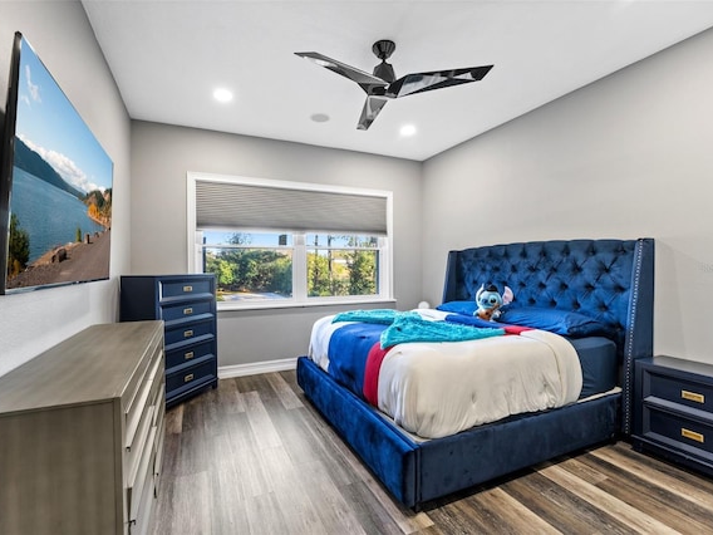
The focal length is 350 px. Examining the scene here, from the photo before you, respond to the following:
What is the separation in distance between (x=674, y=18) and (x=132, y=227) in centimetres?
446

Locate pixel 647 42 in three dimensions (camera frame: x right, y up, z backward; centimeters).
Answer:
(194, 151, -243)

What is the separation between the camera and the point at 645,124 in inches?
104

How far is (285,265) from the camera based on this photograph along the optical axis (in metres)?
4.21

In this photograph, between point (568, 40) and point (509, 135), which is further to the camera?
point (509, 135)

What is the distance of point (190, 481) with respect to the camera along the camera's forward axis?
1.97 meters

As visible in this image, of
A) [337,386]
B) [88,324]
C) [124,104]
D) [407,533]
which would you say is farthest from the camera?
[124,104]

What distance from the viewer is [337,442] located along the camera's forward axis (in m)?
2.43

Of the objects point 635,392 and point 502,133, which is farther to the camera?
point 502,133

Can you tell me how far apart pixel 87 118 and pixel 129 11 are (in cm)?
67

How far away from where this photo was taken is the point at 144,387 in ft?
4.84

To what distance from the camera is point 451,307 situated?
363 cm

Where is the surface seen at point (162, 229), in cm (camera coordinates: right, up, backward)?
(-200, 39, -353)

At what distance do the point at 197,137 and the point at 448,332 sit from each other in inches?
126

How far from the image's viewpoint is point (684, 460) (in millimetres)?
2131

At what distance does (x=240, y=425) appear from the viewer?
2.66m

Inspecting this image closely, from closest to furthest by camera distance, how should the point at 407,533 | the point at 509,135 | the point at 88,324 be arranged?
the point at 407,533, the point at 88,324, the point at 509,135

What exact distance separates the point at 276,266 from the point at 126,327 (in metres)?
2.20

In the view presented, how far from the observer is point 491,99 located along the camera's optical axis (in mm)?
3192

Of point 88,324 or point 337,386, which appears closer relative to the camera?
point 88,324

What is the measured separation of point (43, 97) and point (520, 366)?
99.0 inches

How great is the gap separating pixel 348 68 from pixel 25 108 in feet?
5.00

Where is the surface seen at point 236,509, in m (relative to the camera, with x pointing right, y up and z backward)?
(-0.61, -1.23, -1.77)
